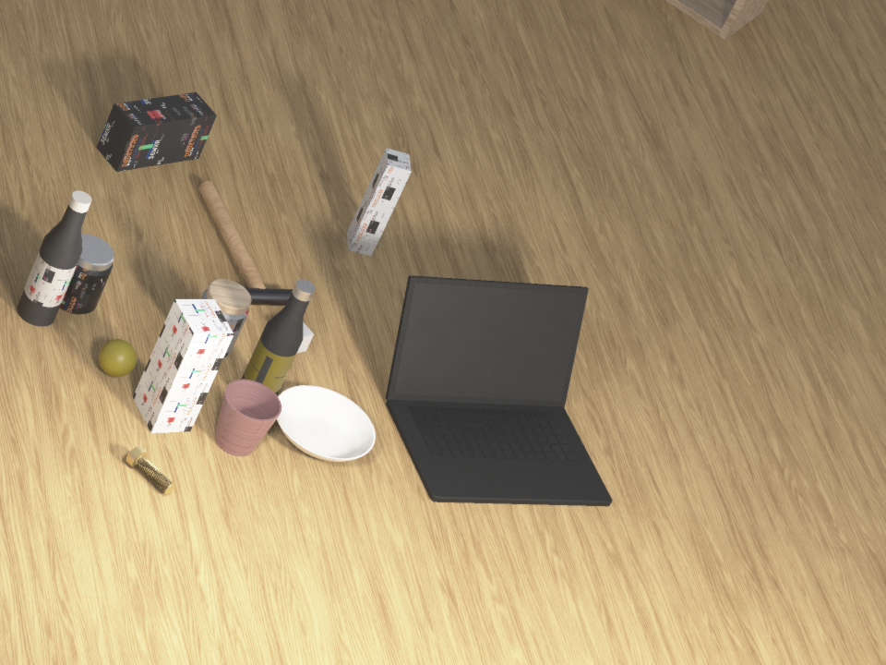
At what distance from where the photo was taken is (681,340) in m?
5.51

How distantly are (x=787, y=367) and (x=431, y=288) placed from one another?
823 millimetres

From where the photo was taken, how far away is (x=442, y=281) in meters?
5.04

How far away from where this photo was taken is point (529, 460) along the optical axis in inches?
199.74

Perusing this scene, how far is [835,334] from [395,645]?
1.38 meters

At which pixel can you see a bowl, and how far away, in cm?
(325,424), 496.2 cm

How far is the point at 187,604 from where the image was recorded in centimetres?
454.5

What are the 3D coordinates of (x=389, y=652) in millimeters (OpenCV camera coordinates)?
(-77, 457, 4628)

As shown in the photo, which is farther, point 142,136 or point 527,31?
point 527,31

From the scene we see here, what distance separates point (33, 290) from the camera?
4.85 metres

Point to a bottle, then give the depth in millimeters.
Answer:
(54, 265), 4816 millimeters

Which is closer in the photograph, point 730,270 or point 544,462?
point 544,462

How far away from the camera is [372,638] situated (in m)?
4.64

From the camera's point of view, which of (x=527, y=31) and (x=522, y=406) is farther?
(x=527, y=31)

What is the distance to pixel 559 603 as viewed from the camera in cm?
485.5

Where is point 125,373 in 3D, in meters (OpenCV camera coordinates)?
(-0.475, 0.061, 4.843)

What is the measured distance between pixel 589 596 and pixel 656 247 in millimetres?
985

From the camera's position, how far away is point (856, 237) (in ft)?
19.62

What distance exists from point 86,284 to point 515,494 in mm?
733
